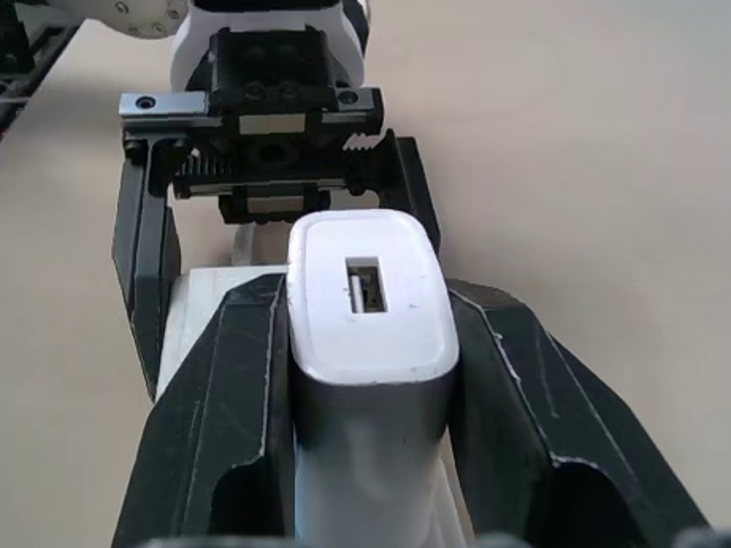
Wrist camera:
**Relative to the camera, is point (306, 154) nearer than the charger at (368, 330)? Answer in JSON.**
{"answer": false}

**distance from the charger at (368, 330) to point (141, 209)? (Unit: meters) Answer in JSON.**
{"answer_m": 0.098}

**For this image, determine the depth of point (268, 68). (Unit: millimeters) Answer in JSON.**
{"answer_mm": 171}

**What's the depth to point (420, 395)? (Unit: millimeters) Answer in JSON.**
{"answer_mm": 79}

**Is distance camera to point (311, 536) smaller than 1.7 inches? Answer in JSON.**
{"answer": false}

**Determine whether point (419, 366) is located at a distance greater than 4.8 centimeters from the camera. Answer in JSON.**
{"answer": true}

